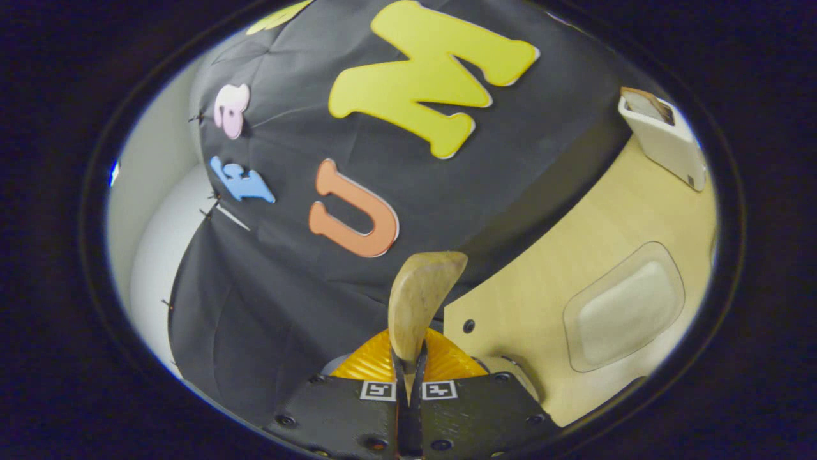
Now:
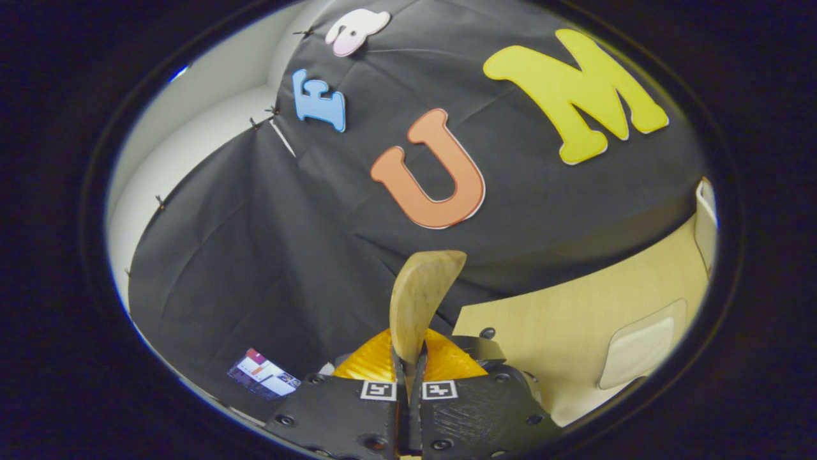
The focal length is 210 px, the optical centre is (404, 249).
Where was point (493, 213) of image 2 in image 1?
[412, 227]
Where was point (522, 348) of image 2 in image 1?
[500, 332]
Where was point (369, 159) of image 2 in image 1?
[304, 218]
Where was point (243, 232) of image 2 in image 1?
[242, 307]
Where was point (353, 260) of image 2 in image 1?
[337, 300]
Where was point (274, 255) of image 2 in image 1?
[276, 318]
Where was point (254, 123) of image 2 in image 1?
[205, 213]
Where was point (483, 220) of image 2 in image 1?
[408, 236]
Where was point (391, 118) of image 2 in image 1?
[300, 180]
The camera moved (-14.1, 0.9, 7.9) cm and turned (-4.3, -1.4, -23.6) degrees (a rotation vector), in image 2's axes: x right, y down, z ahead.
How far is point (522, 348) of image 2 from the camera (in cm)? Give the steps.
In image 1: (500, 332)
Lens distortion: too large to triangulate
Depth ≈ 42.0 cm
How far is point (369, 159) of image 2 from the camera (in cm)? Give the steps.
In image 1: (304, 218)
Lens distortion: too large to triangulate
Depth ≈ 56.0 cm
